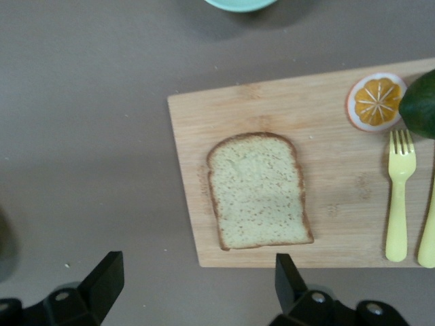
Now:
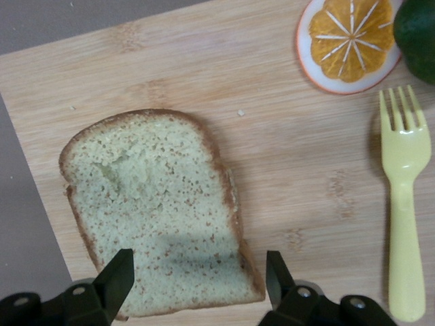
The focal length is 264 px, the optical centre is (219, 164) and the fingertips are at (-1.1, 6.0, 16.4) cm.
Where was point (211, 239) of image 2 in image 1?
[288, 205]
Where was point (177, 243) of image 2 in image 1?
[268, 206]
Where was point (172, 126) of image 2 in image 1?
[275, 143]
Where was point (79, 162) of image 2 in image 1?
[218, 158]
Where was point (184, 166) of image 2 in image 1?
[279, 164]
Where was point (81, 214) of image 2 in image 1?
[213, 187]
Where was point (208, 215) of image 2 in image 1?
[288, 192]
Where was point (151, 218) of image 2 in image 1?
[255, 192]
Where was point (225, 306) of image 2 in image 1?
[290, 245]
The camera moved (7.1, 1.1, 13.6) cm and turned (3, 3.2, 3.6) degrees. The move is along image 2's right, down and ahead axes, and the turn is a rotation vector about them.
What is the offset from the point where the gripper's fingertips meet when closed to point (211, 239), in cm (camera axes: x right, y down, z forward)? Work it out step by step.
Same point in image 1: (288, 205)
Lens distortion: small
Without the rotation = (288, 205) rotated by (-3, -3.2, -3.6) degrees = (276, 215)
Parallax in x = 276 - 211 = 65 px
Pixels from centre = 276 - 219 = 57 px
Depth = (focal length * move right - pixels from centre * move ahead) / parallax = (264 * 7.1 - 57 * 13.6) / 65 = (1874.4 - 775.2) / 65 = 1099.2 / 65 = 16.9 cm
Right of the camera = (x - centre x) * depth / focal length = (211 - 219) * 16.9 / 264 = -0.5 cm
Down from the camera = (y - centre y) * depth / focal length = (239 - 164) * 16.9 / 264 = 4.8 cm
From the fingertips = (right, down, depth) - fingertips = (-0.5, 4.8, 16.9) - (-1.1, 6.0, 16.4) = (0.6, -1.2, 0.5) cm
Between the fingers? maybe
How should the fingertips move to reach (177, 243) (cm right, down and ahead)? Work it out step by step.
Same point in image 1: (268, 206)
Lens distortion: small
Without the rotation = (268, 206) rotated by (-3, -3.2, -3.6) degrees = (256, 217)
Parallax in x = 256 - 177 = 79 px
Pixels from centre = 256 - 219 = 37 px
Depth = (focal length * move right - pixels from centre * move ahead) / parallax = (264 * 7.1 - 37 * 13.6) / 79 = (1874.4 - 503.2) / 79 = 1371.2 / 79 = 17.4 cm
Right of the camera = (x - centre x) * depth / focal length = (177 - 219) * 17.4 / 264 = -2.8 cm
Down from the camera = (y - centre y) * depth / focal length = (243 - 164) * 17.4 / 264 = 5.2 cm
From the fingertips = (right, down, depth) - fingertips = (-2.8, 5.2, 17.4) - (-1.1, 6.0, 16.4) = (-1.7, -0.8, 1.0) cm
Between the fingers? maybe
